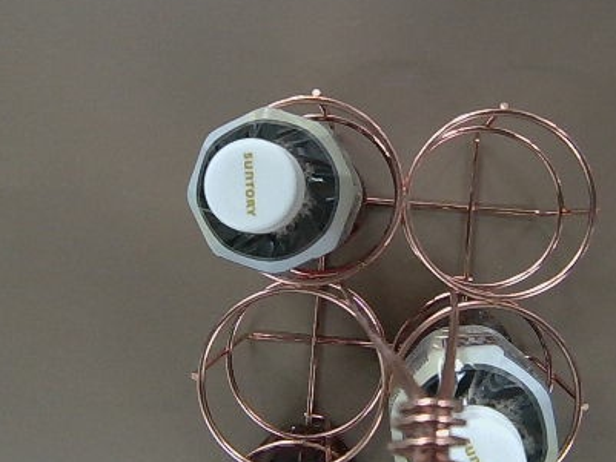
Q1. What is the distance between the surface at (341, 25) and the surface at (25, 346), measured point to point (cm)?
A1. 27.8 cm

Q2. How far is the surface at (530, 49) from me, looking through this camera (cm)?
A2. 42.5 cm

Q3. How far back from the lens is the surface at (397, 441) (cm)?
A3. 24.1 cm

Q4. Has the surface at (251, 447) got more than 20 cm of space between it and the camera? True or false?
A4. true

